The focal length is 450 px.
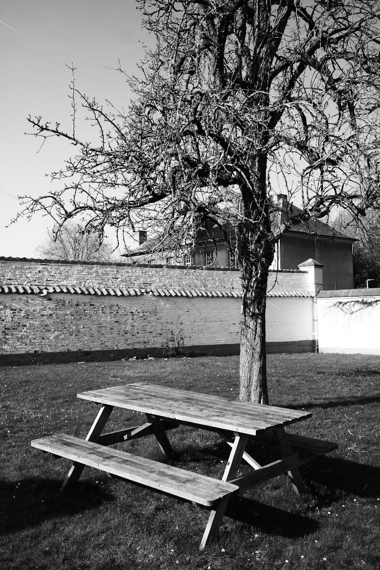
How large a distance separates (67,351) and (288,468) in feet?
39.0

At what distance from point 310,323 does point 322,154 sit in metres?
16.1

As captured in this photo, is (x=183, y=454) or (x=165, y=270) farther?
(x=165, y=270)

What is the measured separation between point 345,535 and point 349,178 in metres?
3.95

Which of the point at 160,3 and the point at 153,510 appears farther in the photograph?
the point at 160,3

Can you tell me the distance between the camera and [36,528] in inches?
135

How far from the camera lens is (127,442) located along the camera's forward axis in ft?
18.1

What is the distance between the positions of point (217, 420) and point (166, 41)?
19.6ft

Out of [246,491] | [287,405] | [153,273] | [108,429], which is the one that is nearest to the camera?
[246,491]

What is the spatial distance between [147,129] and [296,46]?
8.33 feet

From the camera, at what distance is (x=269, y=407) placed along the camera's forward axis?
422 centimetres

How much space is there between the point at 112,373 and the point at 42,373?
5.53 ft

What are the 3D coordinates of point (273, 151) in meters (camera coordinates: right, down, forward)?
(1.08, -1.73, 5.81)

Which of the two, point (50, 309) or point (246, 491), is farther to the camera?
point (50, 309)

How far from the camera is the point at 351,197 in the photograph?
594 centimetres

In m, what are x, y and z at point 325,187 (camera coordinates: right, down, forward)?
(1.73, -1.24, 5.73)

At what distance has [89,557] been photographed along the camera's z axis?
307 centimetres

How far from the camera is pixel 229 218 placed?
582 centimetres

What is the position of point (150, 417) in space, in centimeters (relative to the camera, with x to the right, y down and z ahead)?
(-44, 150, 507)

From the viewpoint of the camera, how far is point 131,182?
19.7 ft

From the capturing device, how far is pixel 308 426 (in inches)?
245

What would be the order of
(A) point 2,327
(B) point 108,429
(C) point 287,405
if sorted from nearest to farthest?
(B) point 108,429 → (C) point 287,405 → (A) point 2,327

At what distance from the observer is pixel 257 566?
9.85 ft
